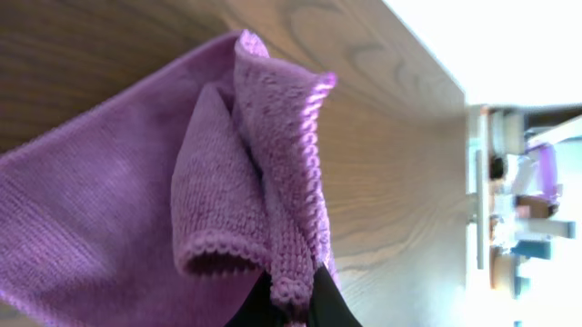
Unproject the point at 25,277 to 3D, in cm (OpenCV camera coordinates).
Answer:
(-10.2, 4.3, 11.2)

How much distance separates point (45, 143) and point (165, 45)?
78 mm

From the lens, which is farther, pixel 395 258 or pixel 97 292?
pixel 395 258

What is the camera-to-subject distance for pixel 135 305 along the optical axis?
0.448 ft

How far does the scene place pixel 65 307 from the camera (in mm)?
120

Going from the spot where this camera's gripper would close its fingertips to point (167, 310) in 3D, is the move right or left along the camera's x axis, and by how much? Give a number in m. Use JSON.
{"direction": "left", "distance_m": 0.060}

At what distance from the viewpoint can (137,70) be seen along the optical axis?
0.495ft

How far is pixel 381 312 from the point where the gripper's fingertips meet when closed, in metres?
0.346

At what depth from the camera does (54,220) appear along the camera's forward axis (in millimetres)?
119

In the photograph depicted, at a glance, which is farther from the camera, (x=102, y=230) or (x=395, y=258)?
(x=395, y=258)

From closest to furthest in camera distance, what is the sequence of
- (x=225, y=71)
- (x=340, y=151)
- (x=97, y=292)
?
(x=97, y=292) → (x=225, y=71) → (x=340, y=151)

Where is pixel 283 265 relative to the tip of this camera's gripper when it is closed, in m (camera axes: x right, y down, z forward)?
(-0.002, -0.007, -0.018)

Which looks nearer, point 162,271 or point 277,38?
point 162,271

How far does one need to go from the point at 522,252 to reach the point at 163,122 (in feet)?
5.667

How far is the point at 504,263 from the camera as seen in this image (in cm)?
107.6

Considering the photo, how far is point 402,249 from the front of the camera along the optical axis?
43.9cm

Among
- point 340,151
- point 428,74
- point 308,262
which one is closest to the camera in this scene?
point 308,262

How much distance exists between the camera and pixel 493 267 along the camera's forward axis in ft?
3.574

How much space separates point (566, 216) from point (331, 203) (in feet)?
6.884

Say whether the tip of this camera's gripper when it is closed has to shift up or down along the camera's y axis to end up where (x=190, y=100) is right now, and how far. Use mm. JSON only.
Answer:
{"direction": "up", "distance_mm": 70}

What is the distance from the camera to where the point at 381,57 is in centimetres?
38.6

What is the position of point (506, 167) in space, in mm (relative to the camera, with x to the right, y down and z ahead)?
(808, 13, 1114)

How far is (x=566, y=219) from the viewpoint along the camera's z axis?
135.0cm

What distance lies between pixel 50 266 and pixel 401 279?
429 millimetres

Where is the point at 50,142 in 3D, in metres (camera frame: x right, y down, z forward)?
(-0.100, -0.009, 0.120)

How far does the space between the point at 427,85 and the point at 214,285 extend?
1.748ft
